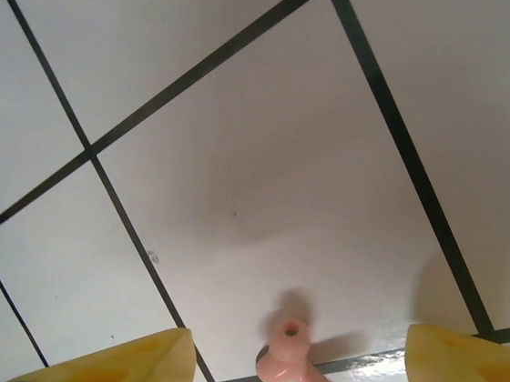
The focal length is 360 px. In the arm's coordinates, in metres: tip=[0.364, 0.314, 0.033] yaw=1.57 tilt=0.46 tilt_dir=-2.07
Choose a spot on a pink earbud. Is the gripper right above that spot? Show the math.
Pink earbud: pixel (291, 358)
Going straight down, the gripper lands at: (324, 308)
Gap right in the picture ≈ -0.006 m
Gap up in the picture ≈ -0.012 m
Picture right, in the arm's axes = (cos(yaw), sin(yaw)) = (cos(1.57), sin(1.57)) = (0.001, 1.000)
Picture up, in the arm's axes = (-sin(yaw), cos(yaw)) = (-1.000, 0.001)
Move = gap right × picture right + gap up × picture up = -0.006 × (0.001, 1.000) + (-0.012) × (-1.000, 0.001) = (0.012, -0.006) m
Target = tip + move = (0.364, 0.314) + (0.012, -0.006) = (0.376, 0.308) m
Length of the move = √(0.012² + (-0.006)²) = 0.013 m
Lined up (within 0.02 m)? 0.013 < 0.02, so yes
